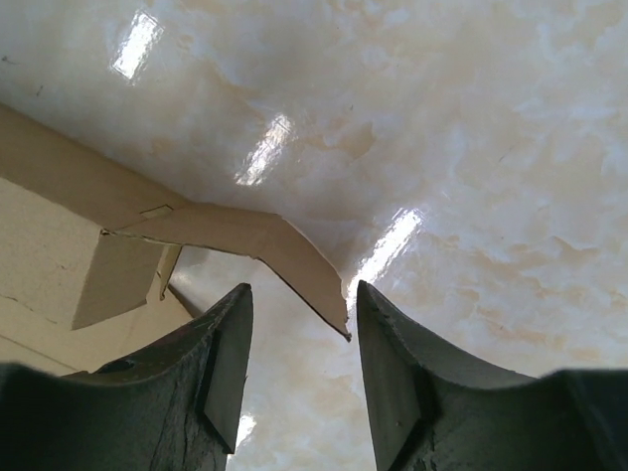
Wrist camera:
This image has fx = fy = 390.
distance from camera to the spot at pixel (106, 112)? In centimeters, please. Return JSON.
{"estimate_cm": 21.8}
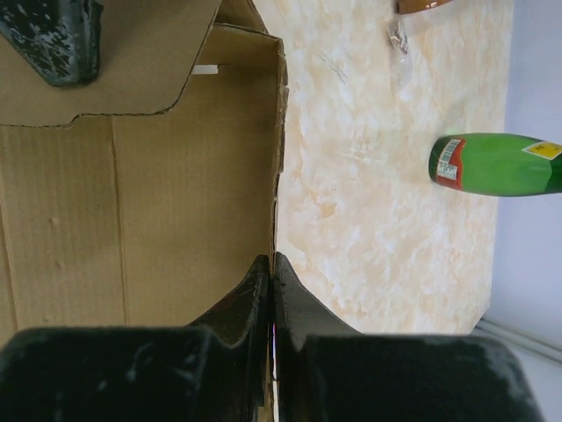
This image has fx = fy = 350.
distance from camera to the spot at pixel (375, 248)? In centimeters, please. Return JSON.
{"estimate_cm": 36.8}
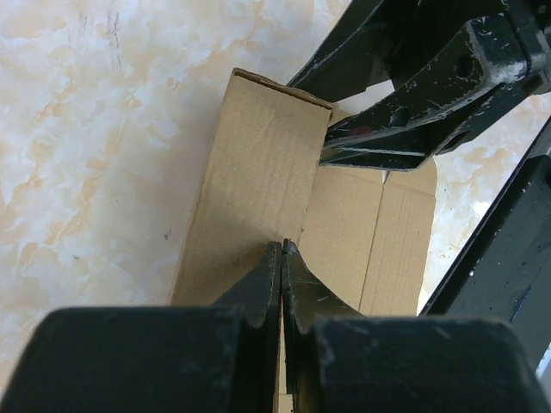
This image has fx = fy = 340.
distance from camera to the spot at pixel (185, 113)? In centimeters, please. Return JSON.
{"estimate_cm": 22.8}
